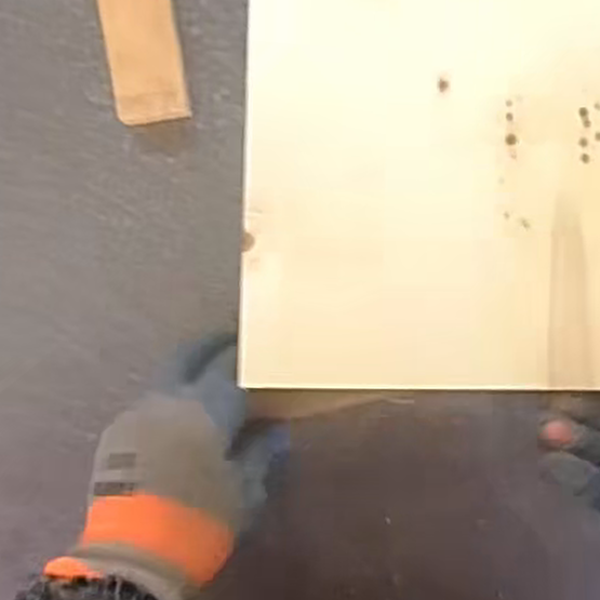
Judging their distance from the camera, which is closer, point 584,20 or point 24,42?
point 584,20

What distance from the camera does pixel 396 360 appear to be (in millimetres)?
462

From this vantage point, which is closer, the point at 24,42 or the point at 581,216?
the point at 581,216

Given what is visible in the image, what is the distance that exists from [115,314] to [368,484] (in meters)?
0.19

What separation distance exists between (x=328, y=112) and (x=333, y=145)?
0.062 ft

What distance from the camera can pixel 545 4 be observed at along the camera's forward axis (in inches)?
19.41

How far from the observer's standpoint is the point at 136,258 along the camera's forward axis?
54.5 centimetres

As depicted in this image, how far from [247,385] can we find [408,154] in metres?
0.16

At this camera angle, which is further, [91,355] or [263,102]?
[91,355]

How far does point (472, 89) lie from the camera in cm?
48.6

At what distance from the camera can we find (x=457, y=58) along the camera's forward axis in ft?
1.61

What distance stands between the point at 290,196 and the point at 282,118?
0.04m

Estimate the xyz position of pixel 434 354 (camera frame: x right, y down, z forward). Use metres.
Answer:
(0.074, 0.030, 0.461)

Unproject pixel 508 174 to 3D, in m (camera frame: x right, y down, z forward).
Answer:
(0.119, -0.071, 0.475)

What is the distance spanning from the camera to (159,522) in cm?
43.8

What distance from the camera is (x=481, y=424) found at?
0.53 m

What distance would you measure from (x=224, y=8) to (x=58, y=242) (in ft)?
0.57

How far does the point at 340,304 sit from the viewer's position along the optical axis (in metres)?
0.47

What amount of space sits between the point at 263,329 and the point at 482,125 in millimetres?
169

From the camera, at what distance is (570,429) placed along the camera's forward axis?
450 mm

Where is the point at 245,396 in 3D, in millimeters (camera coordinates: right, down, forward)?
(-28, 54, 485)
